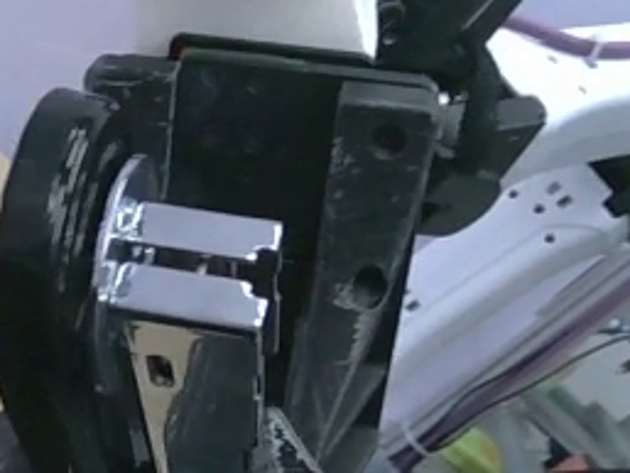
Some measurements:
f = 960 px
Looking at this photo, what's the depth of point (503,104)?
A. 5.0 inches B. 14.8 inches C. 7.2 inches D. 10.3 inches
B
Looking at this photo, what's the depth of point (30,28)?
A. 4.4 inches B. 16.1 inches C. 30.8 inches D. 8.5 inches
C
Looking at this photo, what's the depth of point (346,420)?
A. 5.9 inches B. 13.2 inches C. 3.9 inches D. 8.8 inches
D
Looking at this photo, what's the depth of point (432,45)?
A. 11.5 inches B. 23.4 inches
A
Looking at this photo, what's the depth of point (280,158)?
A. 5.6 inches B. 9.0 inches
B
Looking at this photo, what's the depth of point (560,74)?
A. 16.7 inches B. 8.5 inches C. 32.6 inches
A
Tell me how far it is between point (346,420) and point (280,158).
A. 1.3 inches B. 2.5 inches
B
